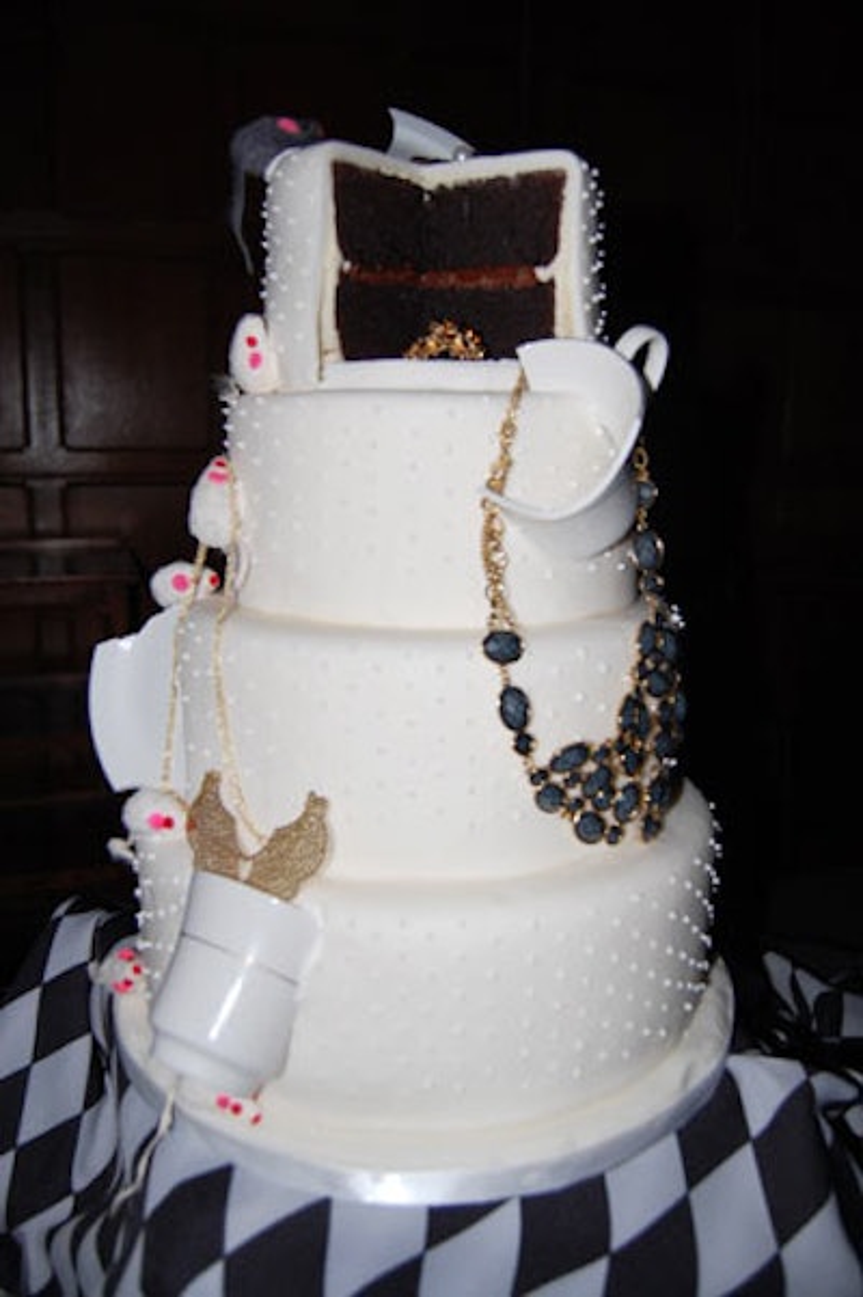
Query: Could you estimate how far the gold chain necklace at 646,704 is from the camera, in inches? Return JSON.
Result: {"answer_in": 34.7}
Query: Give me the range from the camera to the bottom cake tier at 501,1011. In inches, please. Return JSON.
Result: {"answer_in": 32.7}
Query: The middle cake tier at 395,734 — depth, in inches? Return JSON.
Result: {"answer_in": 32.6}
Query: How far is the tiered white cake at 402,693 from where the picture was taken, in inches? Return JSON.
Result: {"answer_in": 32.5}
